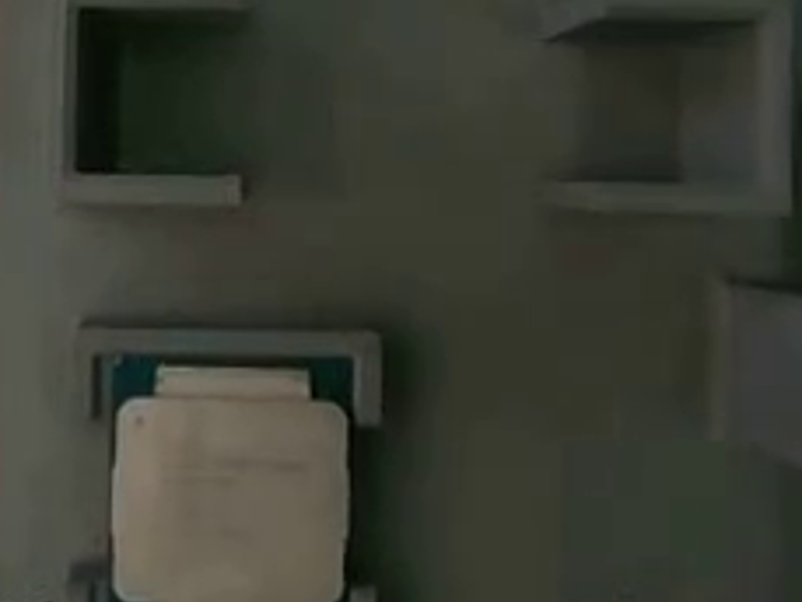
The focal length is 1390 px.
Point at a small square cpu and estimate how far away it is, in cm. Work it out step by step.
Location: (232, 421)
Opposite edges: (110, 493), (348, 493)
Size in the image = 348 − 110 = 238 px
Actual size ≈ 4.4 cm
Depth = focal length × actual size ÷ size in the image = 1390 × 4.4 ÷ 238 = 25.7 cm
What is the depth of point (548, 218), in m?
0.27
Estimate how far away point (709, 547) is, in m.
0.27
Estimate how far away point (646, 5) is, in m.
0.24
